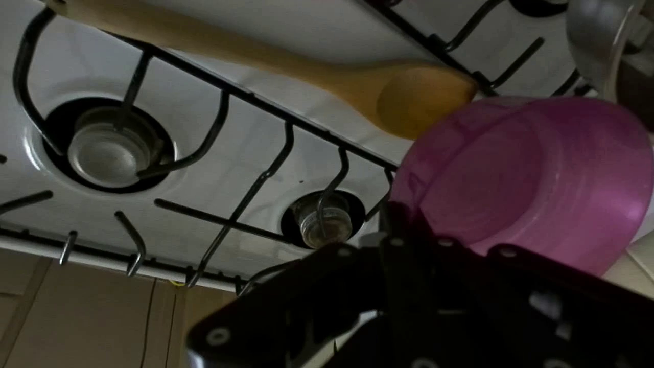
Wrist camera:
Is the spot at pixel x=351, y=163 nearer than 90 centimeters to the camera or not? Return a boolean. true
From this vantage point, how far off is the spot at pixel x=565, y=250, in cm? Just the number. 19.2
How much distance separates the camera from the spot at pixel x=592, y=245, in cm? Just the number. 18.8
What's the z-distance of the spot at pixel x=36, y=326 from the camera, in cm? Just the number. 95.3
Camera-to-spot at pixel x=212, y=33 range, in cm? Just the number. 25.2
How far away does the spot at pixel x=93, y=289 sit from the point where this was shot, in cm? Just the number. 112.0
